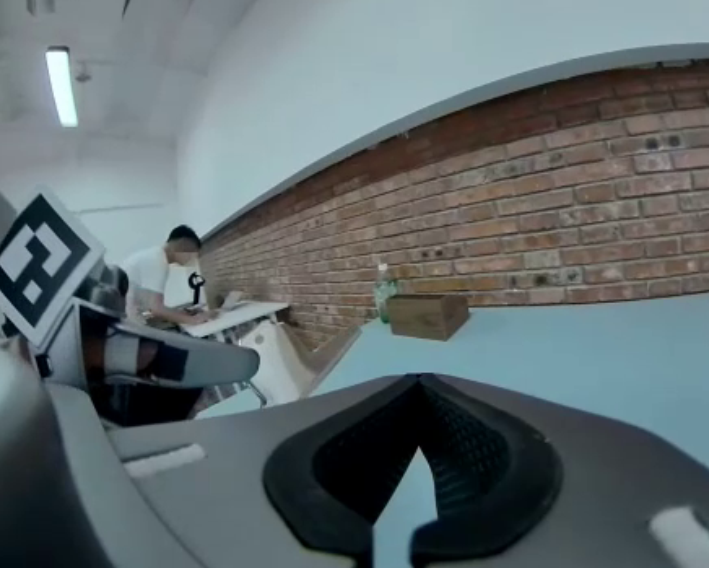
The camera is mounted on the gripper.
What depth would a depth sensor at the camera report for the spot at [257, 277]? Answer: 192.6 centimeters
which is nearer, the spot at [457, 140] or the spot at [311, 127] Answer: The spot at [457, 140]
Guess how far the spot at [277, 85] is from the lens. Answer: 107.8 centimeters
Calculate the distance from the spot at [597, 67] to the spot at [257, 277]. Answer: 217.5 centimeters
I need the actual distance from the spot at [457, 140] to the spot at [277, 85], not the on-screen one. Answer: 103.9 centimeters
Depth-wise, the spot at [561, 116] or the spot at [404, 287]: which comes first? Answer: The spot at [561, 116]
